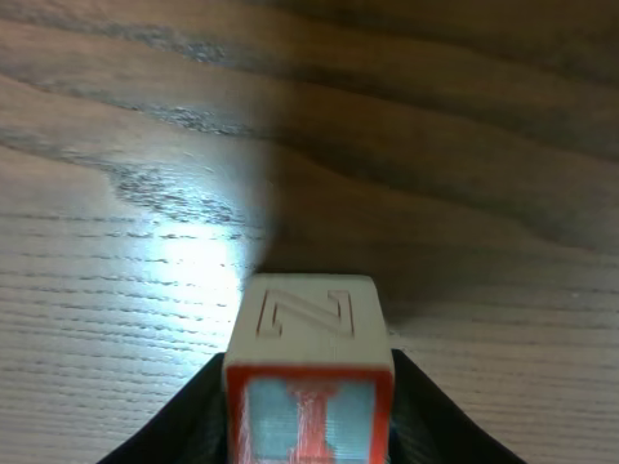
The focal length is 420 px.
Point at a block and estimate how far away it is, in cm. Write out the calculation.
Position in the image: (308, 360)
Endpoints: (225, 369), (392, 369)
Apparent size = 392 − 225 = 167 px
Physical size ≈ 3.0 cm
Distance = focal length × physical size / apparent size = 420 × 3.0 / 167 = 7.5 cm
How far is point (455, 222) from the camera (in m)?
0.094
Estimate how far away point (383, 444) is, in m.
0.079
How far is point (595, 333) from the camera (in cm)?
10.4
